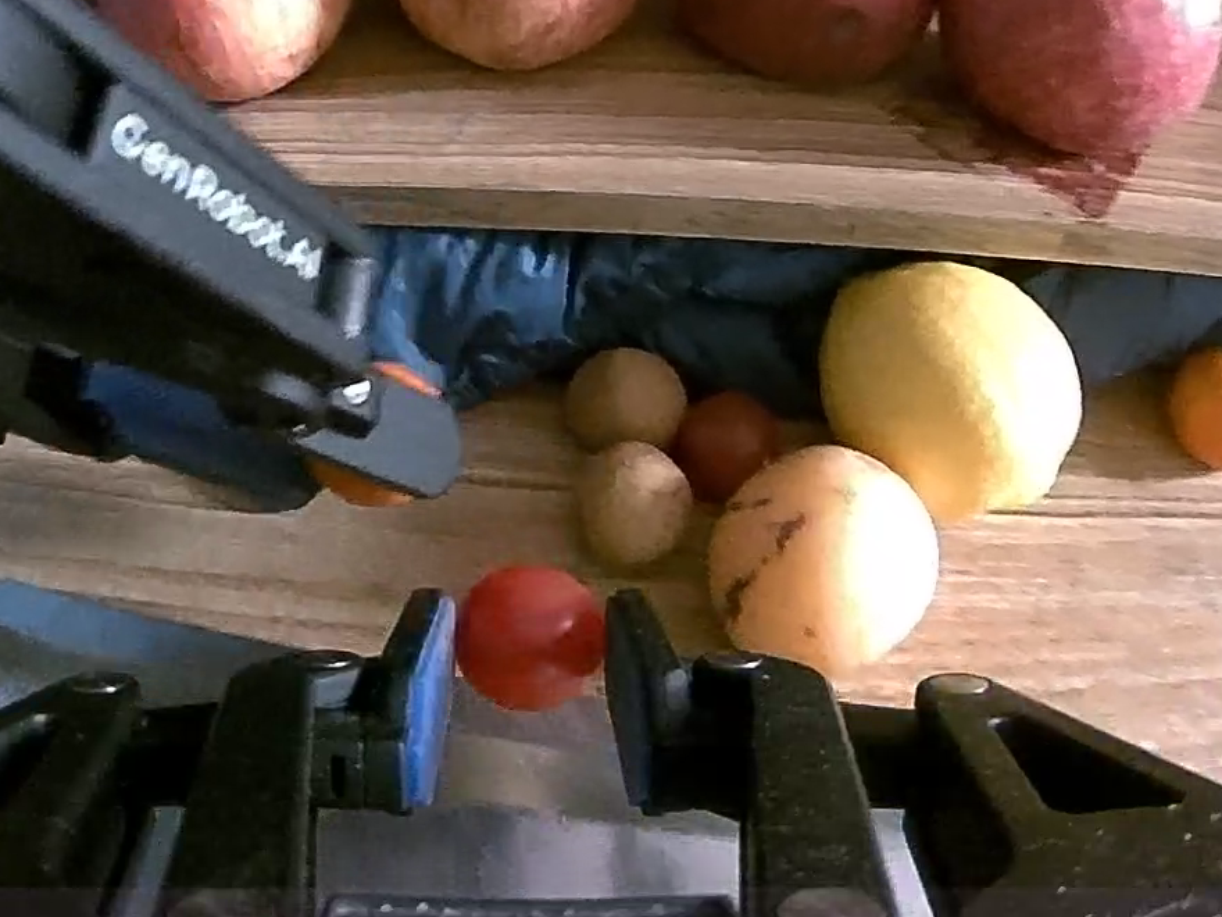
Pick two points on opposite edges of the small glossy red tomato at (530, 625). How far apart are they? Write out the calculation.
True span: about 2.0 cm
Edges: (530, 566), (530, 712)
Span in pixels = 712 - 566 = 146 px
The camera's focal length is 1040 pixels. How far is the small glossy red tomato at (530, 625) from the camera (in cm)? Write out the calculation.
Depth = focal length * true span / span in pixels = 1040 * 2.0 / 146 = 14.2 cm
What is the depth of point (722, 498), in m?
0.23
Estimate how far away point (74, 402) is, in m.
0.17
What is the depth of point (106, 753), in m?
0.07
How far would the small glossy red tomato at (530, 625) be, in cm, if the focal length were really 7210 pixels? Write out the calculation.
Depth = focal length * true span / span in pixels = 7210 * 2.0 / 146 = 98.8 cm
